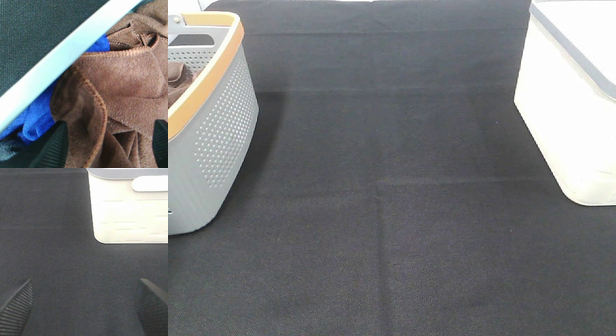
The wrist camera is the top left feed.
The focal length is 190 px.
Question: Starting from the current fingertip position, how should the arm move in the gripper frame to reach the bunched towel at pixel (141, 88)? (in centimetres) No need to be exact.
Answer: Right: 3 centimetres, up: 1 centimetre, forward: 6 centimetres.

